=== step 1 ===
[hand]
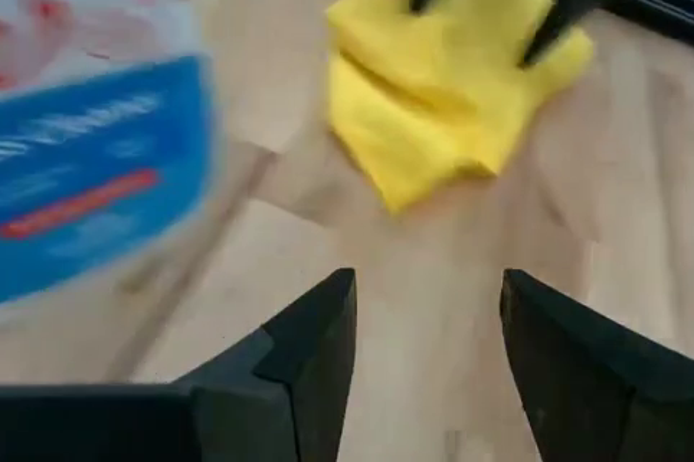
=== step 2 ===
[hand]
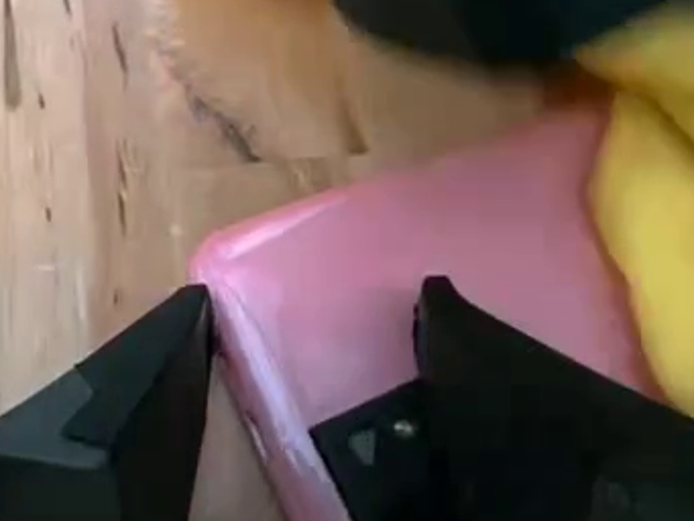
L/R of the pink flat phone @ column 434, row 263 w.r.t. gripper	Right.
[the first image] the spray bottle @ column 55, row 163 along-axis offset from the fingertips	1.4 in.
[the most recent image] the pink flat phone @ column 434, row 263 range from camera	4.4 in.
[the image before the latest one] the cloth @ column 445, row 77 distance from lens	10.6 in.
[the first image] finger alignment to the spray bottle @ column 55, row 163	4.3 in left, 0.9 in up.
